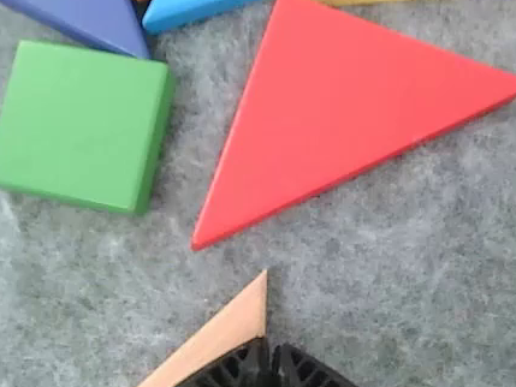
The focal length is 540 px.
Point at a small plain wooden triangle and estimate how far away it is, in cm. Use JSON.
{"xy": [237, 323], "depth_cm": 12.8}
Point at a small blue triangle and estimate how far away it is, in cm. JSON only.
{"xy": [93, 12], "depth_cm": 12.8}
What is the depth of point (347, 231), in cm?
14.0
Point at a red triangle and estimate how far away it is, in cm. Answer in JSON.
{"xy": [344, 93], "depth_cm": 13.2}
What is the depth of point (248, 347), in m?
0.124
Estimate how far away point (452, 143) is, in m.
0.144
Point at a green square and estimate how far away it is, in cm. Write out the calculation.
Pixel: (82, 120)
Endpoints: (2, 109), (160, 142)
Size in the image = √((160 − 2)² + (142 − 109)²) = 161 px
True size ≈ 3.6 cm
Distance from the camera = focal length × true size ÷ size in the image = 540 × 3.6 ÷ 161 = 12.1 cm
